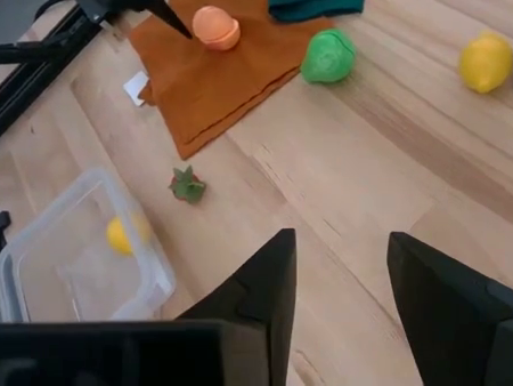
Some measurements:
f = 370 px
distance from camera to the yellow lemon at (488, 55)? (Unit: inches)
~12.0 in
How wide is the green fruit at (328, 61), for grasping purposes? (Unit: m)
~0.047 m
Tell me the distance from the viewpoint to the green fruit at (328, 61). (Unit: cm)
~36.5 cm
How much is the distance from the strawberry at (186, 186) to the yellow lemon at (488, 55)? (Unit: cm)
~31.1 cm
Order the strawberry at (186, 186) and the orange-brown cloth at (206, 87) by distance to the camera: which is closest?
the strawberry
